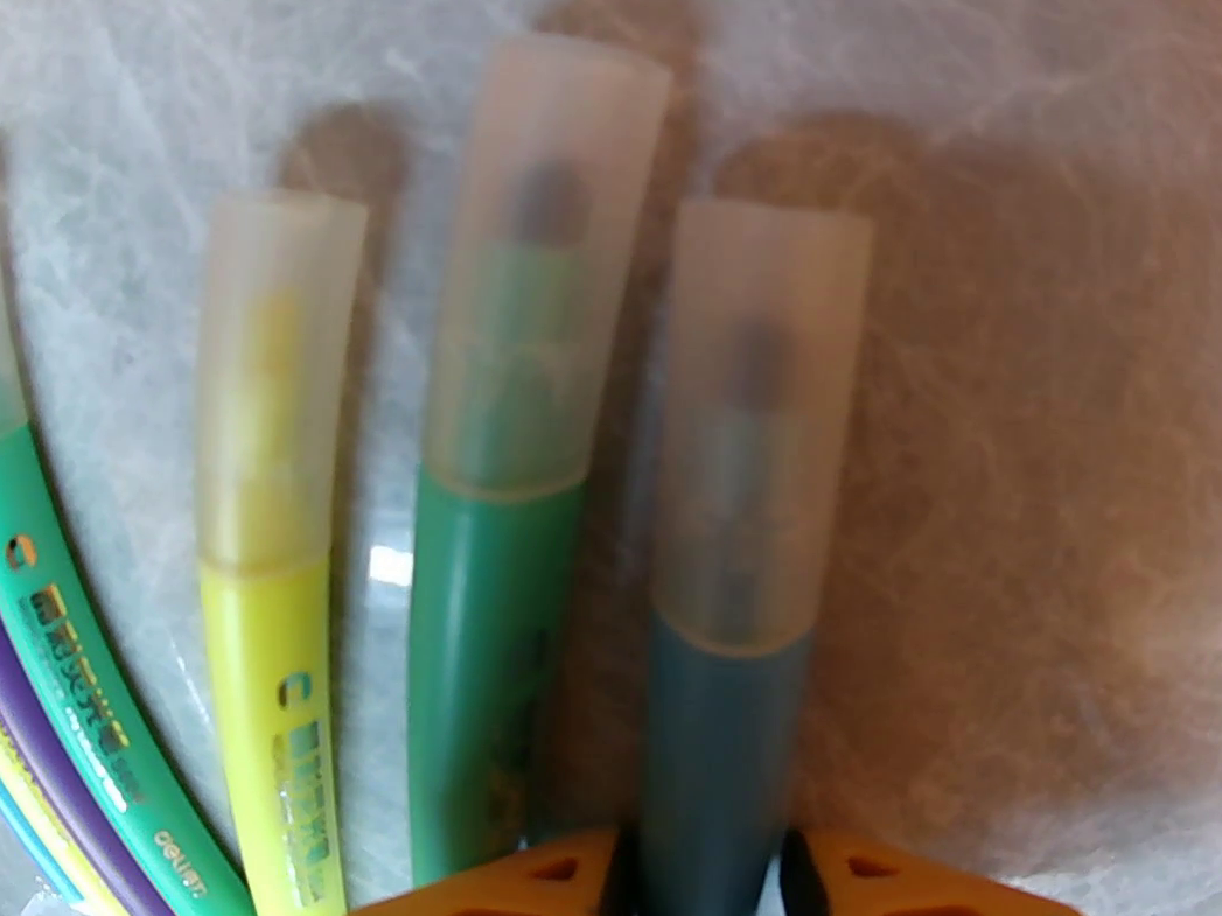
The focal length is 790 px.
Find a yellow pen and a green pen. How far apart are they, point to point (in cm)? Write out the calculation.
Yellow pen: pixel (284, 251), depth ~ 6.1 cm
Green pen: pixel (570, 114), depth ~ 5.8 cm
Gap across the image ~ 2.8 cm
Depth gap = 6.1 - 5.8 = 0.3 cm
Straight-line distance = sqrt(gap across the image**2 + depth gap**2) = sqrt(2.8**2 + 0.3**2) = 2.8 cm
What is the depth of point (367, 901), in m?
0.100
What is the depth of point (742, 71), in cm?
6.1
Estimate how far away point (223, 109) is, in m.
0.064
